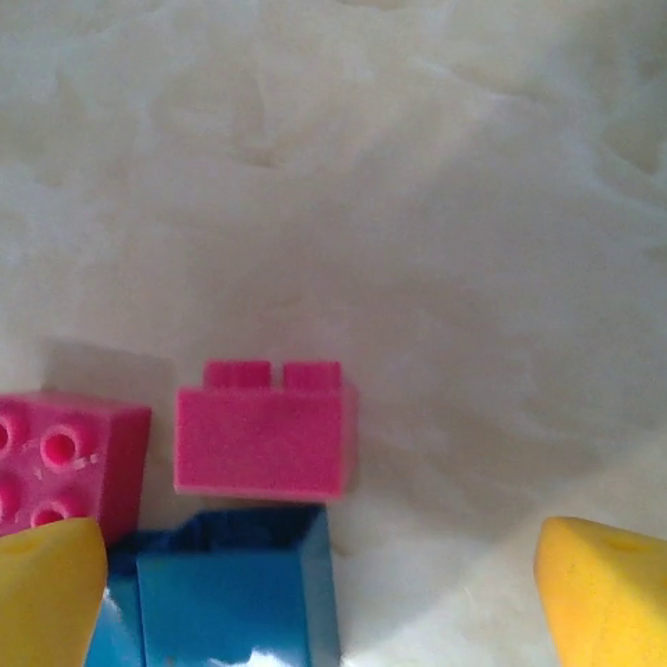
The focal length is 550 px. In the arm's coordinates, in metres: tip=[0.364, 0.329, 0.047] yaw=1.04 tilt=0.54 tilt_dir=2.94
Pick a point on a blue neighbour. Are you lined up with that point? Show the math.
Blue neighbour: pixel (243, 585)
Going straight down, the gripper lands at: (349, 499)
Error right in the image: about -0.016 m
Error up in the image: about -0.009 m
Image right, in the arm's axes = (cos(yaw), sin(yaw)) = (cos(1.04), sin(1.04)) = (0.506, 0.862)
Image up, in the arm's axes = (-sin(yaw), cos(yaw)) = (-0.862, 0.506)
Move = error right * image right + error up * image up = -0.016 * (0.506, 0.862) + (-0.009) * (-0.862, 0.506) = (0.000, -0.018) m
Goal = tip + move = (0.364, 0.329) + (0.000, -0.018) = (0.364, 0.311) m
Distance to move = sqrt(0.000^2 + (-0.018)^2) = 0.018 m
Lined up (within 0.02 m)? 0.018 < 0.02, so yes
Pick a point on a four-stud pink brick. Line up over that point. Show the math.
Four-stud pink brick: pixel (46, 457)
Going straight down, the gripper lands at: (349, 499)
Error right in the image: about -0.060 m
Error up in the image: about 0.011 m
Image right, in the arm's axes = (cos(yaw), sin(yaw)) = (cos(1.04), sin(1.04)) = (0.506, 0.862)
Image up, in the arm's axes = (-sin(yaw), cos(yaw)) = (-0.862, 0.506)
Move = error right * image right + error up * image up = -0.060 * (0.506, 0.862) + 0.011 * (-0.862, 0.506) = (-0.040, -0.046) m
Goal = tip + move = (0.364, 0.329) + (-0.040, -0.046) = (0.324, 0.283) m
Distance to move = sqrt((-0.040)^2 + (-0.046)^2) = 0.061 m
Already lined up (within 0.02 m)? 0.061 >= 0.02, so no
